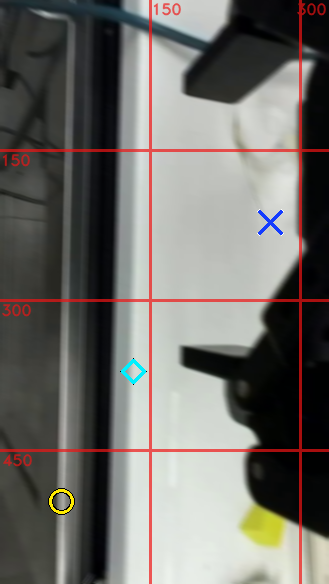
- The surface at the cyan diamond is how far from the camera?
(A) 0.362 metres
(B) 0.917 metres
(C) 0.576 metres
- (A) 0.362 metres
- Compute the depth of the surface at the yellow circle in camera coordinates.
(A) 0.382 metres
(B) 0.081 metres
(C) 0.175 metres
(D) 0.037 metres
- (A) 0.382 metres
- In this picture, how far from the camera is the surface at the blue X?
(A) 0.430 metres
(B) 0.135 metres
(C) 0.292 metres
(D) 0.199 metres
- (A) 0.430 metres
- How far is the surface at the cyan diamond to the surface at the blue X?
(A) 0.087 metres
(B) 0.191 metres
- (B) 0.191 metres
